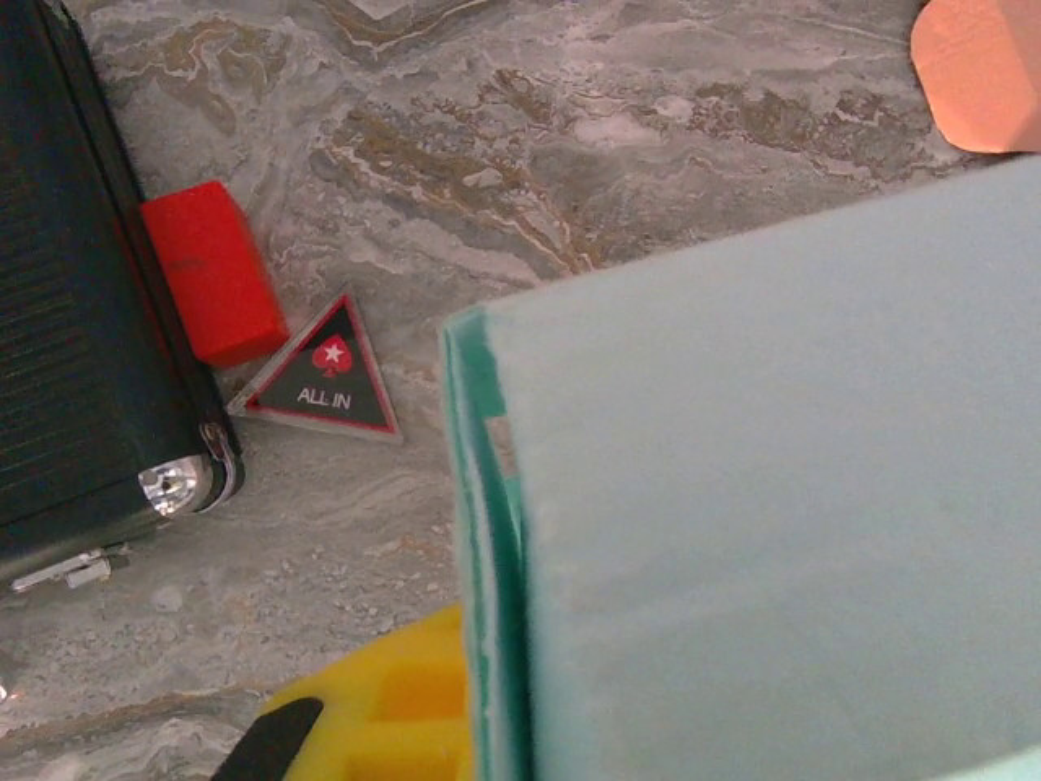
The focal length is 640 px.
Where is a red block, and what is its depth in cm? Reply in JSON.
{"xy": [212, 261], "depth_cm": 22.6}
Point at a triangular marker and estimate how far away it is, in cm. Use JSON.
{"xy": [319, 383], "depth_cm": 24.8}
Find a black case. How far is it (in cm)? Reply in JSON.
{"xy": [109, 399], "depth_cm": 18.3}
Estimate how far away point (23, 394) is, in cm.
18.0
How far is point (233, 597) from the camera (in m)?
0.24
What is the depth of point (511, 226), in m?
0.27
